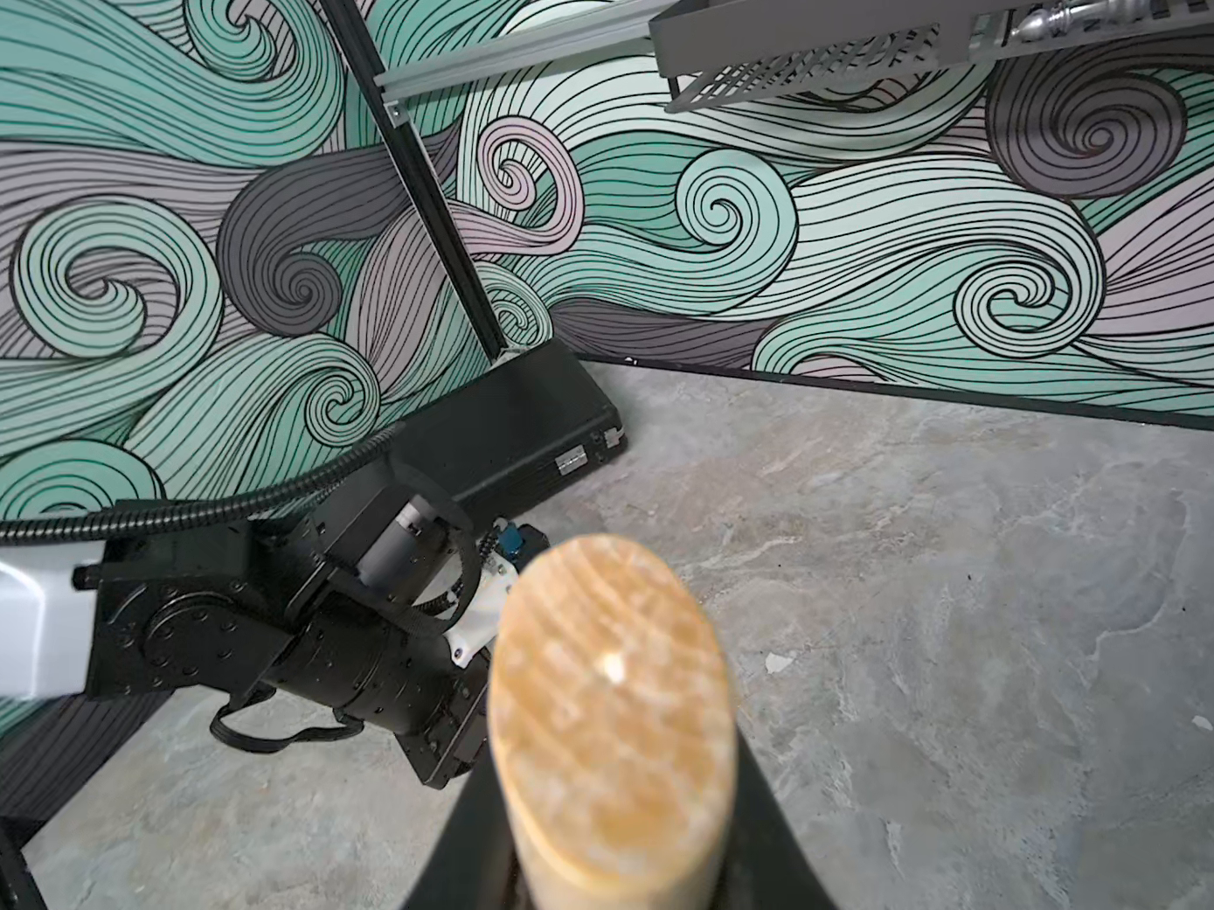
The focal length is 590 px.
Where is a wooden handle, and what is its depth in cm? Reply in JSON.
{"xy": [593, 810], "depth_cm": 6.2}
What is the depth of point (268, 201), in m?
0.706
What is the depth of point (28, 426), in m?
0.552
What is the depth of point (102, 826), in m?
0.510
